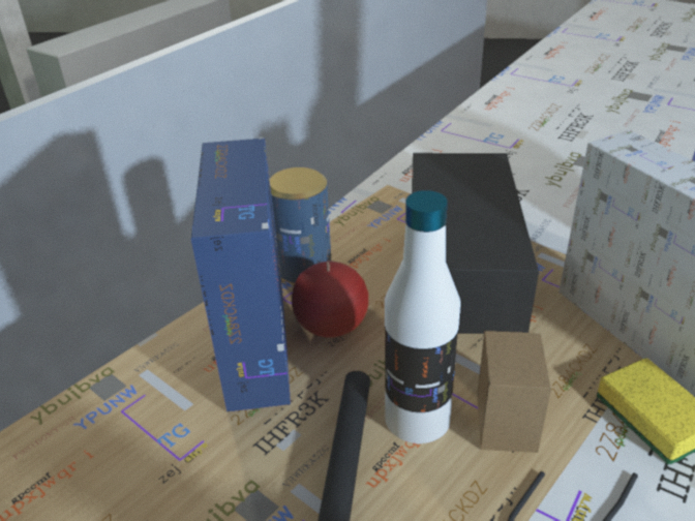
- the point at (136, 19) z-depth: 2680 mm
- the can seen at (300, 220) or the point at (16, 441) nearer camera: the point at (16, 441)
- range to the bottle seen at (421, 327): 513 mm
